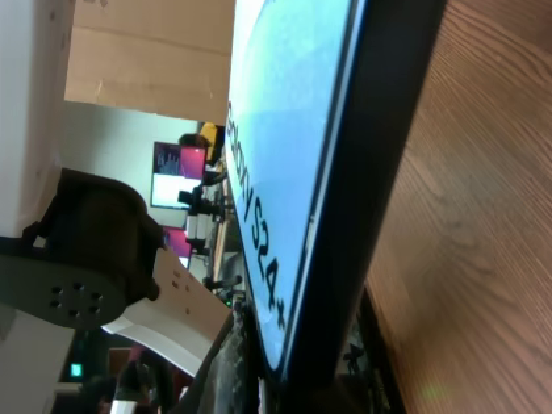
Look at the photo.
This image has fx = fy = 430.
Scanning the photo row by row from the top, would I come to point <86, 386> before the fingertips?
no
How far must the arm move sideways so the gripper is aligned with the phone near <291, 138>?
0.2 centimeters to the right
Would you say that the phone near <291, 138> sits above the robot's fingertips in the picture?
yes
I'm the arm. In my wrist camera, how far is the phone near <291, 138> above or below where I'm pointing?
5.3 centimeters up
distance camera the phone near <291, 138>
5.5 centimeters
